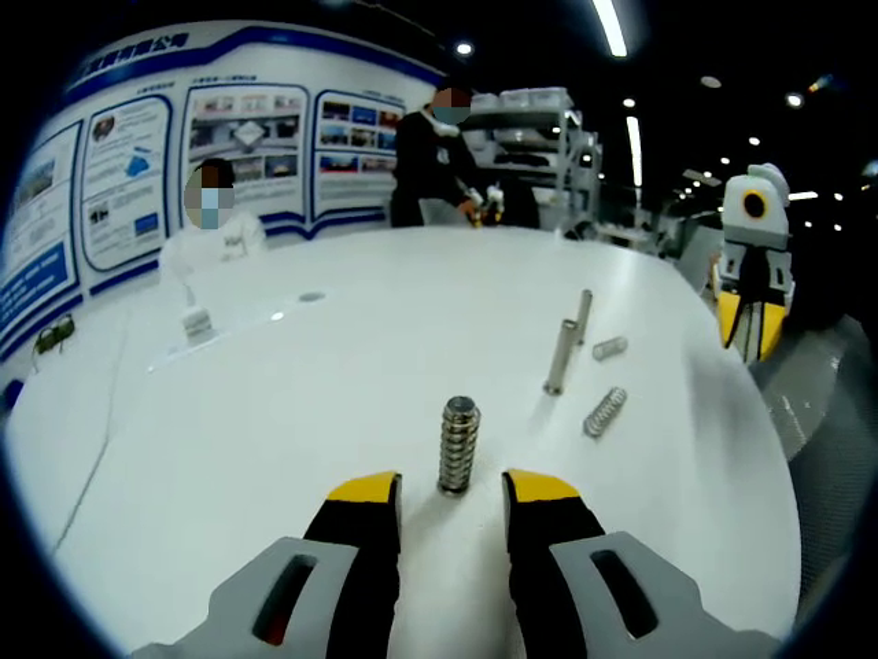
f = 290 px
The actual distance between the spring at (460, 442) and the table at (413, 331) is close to 8 inches.
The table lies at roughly 12 inches from the camera.
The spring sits 5 inches from the camera.
